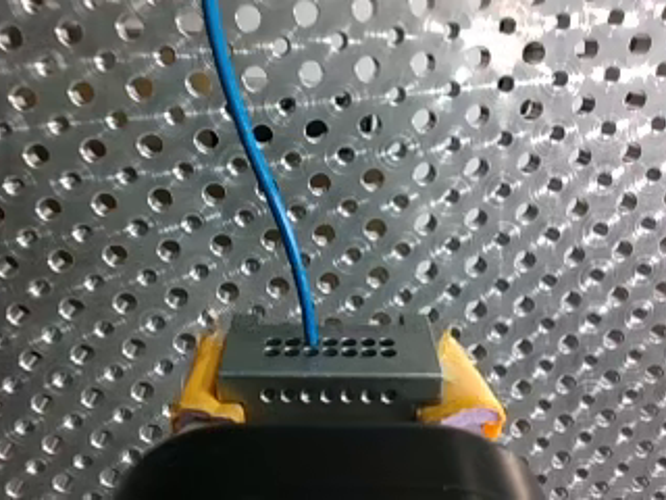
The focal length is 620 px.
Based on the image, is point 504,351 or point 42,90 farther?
point 504,351

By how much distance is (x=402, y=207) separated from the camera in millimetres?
244

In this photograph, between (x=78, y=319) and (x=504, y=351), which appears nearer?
(x=78, y=319)

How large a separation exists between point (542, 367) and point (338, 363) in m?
0.186

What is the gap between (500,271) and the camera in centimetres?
25.6

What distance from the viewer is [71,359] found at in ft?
0.815

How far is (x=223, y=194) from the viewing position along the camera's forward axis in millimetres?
239

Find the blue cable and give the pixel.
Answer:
(269,188)

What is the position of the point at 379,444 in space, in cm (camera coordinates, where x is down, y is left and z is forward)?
(2.5, -0.6, 8.0)

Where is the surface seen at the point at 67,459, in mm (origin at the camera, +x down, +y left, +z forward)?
(89, 113, 262)

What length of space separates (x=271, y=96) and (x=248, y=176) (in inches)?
1.17

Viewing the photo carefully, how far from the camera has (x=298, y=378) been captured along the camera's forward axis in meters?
0.112

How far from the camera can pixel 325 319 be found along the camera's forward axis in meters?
0.257

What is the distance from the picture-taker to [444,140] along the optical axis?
0.778 feet

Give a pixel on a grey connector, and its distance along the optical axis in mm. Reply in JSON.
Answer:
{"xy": [331, 363], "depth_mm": 115}

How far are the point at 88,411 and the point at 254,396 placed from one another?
172 mm

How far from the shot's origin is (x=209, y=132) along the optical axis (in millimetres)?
232

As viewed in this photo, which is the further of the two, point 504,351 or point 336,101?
point 504,351

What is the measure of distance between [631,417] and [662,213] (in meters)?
0.095
